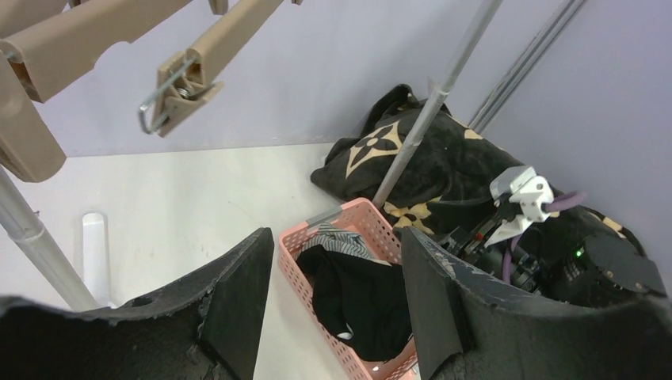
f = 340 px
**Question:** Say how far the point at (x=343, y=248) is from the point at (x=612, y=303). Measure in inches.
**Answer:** 15.2

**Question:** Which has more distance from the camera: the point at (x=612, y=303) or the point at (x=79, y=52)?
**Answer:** point at (x=612, y=303)

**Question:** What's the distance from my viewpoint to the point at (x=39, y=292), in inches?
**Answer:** 19.4

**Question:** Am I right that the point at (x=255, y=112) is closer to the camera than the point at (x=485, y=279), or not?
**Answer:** No.

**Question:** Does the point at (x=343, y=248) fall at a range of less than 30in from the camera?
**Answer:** Yes.

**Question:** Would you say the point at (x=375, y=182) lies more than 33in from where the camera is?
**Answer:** No.

